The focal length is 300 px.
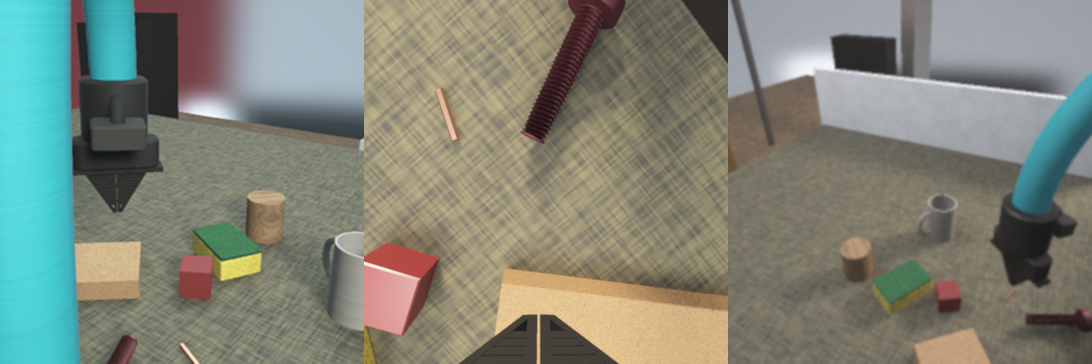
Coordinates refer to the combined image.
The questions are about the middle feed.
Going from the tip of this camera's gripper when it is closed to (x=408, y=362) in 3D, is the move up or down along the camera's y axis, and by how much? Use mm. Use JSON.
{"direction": "down", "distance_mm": 105}

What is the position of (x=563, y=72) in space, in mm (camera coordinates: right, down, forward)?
(12, -75, 203)

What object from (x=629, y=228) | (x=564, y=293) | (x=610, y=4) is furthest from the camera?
(x=629, y=228)

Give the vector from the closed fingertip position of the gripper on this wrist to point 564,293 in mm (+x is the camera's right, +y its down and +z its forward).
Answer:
(16, 37, 123)

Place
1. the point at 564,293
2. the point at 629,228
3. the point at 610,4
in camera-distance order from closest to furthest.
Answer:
1. the point at 610,4
2. the point at 564,293
3. the point at 629,228

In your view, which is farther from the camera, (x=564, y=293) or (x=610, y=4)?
(x=564, y=293)

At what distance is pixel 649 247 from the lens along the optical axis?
247mm

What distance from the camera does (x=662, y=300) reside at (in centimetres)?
22.5

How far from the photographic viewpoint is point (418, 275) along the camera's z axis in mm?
202

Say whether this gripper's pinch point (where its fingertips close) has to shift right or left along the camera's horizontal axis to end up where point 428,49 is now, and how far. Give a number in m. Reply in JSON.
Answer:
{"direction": "left", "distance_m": 0.086}

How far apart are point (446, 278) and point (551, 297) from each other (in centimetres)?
8.9

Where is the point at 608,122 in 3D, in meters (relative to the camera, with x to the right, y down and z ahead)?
(0.049, -0.047, 0.235)

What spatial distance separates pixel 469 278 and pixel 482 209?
0.190 feet

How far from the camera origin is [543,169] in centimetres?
23.6

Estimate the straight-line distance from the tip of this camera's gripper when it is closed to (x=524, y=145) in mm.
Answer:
159

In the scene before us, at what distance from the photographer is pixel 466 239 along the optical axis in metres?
0.239

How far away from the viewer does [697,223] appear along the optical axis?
0.247 metres

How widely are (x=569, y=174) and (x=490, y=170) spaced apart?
0.204ft

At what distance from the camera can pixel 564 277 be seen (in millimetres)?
242

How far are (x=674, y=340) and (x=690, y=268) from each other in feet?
0.195

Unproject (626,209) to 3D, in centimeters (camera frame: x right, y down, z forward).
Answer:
(6.6, 2.2, 24.3)

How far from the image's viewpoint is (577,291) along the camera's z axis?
218 mm

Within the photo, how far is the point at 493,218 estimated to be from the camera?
238 mm

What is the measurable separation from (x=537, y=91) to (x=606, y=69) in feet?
0.184

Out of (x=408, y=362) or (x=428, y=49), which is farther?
(x=408, y=362)

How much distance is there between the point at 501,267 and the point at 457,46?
176 millimetres
